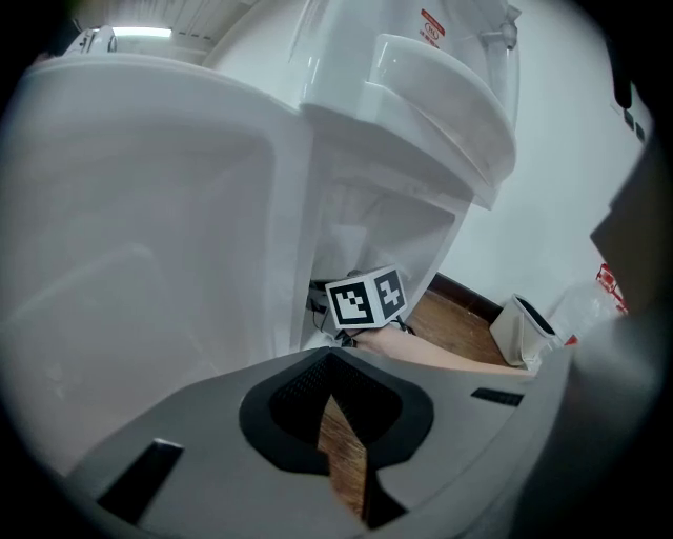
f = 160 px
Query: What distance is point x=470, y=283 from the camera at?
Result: 59.7 cm.
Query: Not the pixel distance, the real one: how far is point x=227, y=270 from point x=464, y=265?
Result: 83.1 cm.
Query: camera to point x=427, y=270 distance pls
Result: 28.3 cm.
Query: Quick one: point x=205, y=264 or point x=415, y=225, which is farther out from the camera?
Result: Point x=415, y=225.
